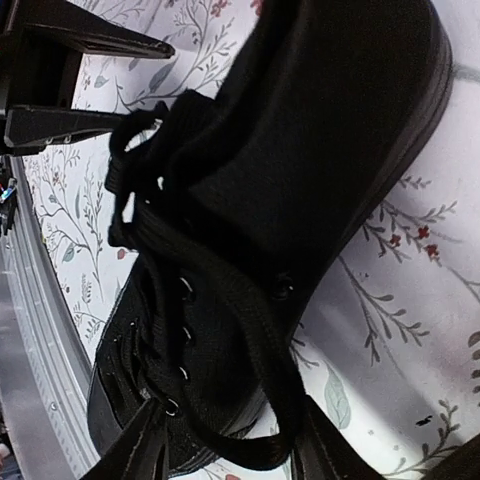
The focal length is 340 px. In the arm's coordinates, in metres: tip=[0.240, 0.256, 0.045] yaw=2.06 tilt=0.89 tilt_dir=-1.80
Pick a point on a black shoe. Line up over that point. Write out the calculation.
Black shoe: pixel (256, 180)
Spot straight below the gripper: (247, 404)
Error right in the picture ≈ 0.020 m
Error up in the picture ≈ 0.064 m
Picture right, in the arm's axes = (cos(yaw), sin(yaw)) = (cos(2.06), sin(2.06)) = (-0.470, 0.883)
Picture up, in the arm's axes = (-sin(yaw), cos(yaw)) = (-0.883, -0.470)
Move = error right × picture right + error up × picture up = 0.020 × (-0.470, 0.883) + 0.064 × (-0.883, -0.470) = (-0.066, -0.012) m
Target = tip + move = (0.240, 0.256) + (-0.066, -0.012) = (0.174, 0.244) m
Length of the move = √((-0.066)² + (-0.012)²) = 0.067 m
Lined up already (within 0.02 m)? 0.067 ≥ 0.02, so no
